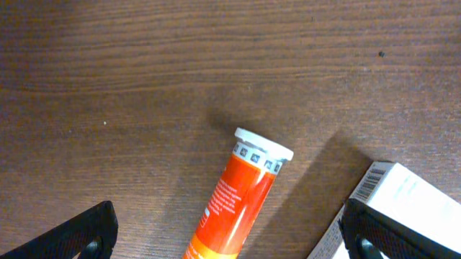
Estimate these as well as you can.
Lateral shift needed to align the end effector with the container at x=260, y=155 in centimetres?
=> right by 1.6cm
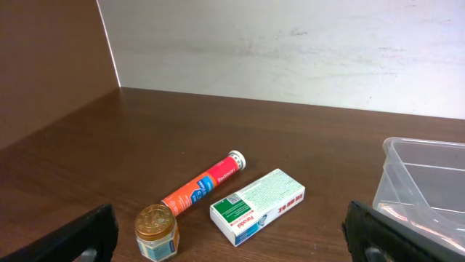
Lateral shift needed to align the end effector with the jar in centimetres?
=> left by 7.4cm
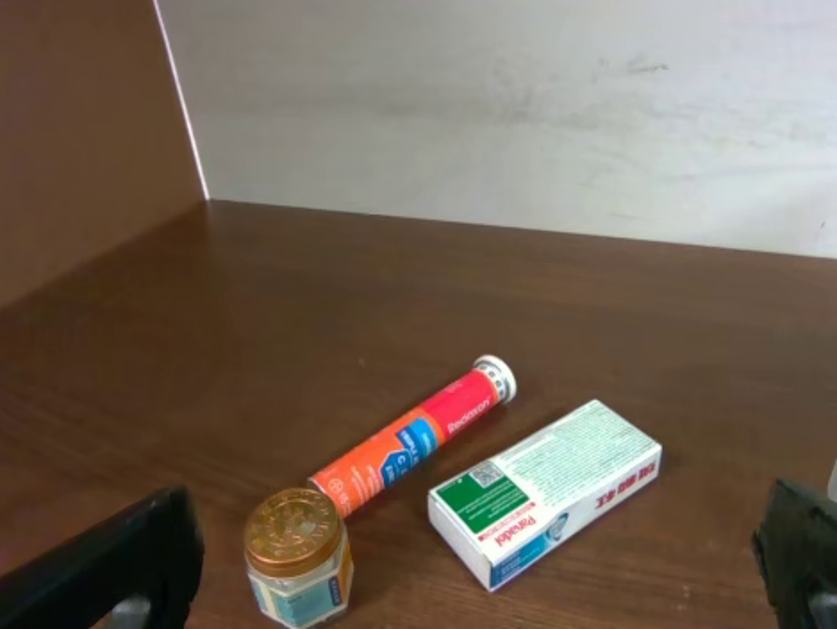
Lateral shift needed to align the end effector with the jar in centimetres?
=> left by 7.3cm
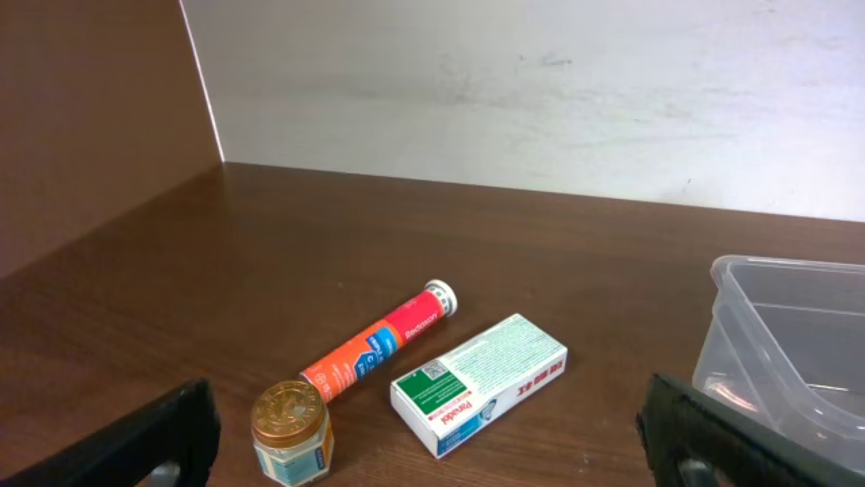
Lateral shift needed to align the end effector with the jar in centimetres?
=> left by 7.3cm
